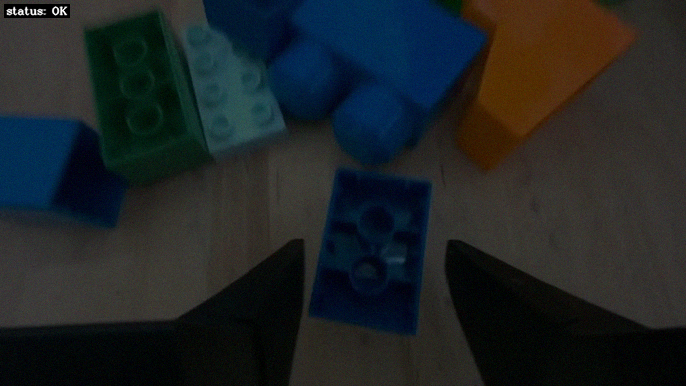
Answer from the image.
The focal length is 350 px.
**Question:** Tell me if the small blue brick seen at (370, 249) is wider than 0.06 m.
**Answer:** no

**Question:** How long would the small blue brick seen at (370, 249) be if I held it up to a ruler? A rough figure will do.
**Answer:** 0.04 m

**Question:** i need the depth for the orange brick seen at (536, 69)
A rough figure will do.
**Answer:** 0.11 m

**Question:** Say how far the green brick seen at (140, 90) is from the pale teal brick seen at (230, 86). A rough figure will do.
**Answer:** 0.03 m

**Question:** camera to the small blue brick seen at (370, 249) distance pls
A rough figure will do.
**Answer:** 0.10 m

